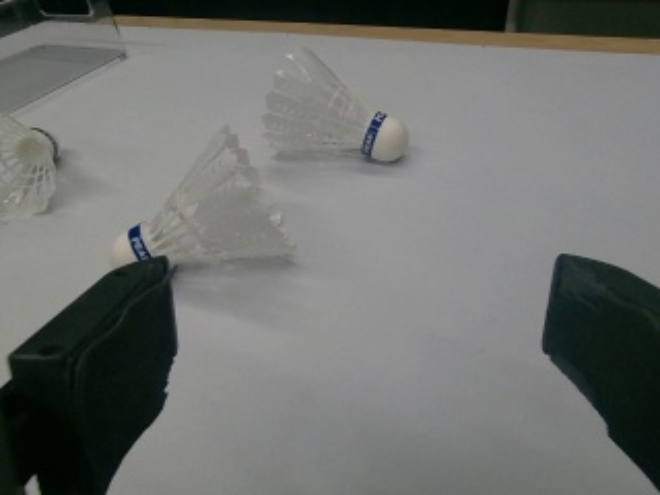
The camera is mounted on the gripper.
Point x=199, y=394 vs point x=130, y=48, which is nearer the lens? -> Point x=199, y=394, it seems.
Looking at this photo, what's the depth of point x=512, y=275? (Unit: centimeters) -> Looks like 19.4 cm.
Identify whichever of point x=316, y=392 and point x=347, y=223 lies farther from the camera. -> Point x=347, y=223.
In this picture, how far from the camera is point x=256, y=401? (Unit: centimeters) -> I'd say 15.9 cm.
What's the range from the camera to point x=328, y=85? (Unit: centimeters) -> The camera is 25.1 cm from point x=328, y=85.
